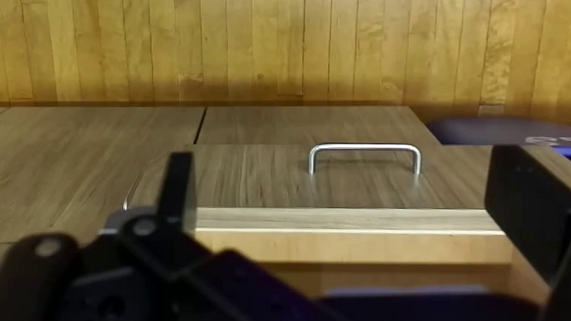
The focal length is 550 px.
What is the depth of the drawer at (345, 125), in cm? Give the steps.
True span: about 43.0 cm
Endpoints: (203, 125), (425, 126)
Span in the image = sqrt((425 - 203)^2 + (126 - 125)^2) = 222 px
Distance = focal length * true span / span in the image = 550 * 43.0 / 222 = 106.5 cm
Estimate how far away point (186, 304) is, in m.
0.093
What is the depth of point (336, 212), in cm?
46.2
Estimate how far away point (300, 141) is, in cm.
98.4
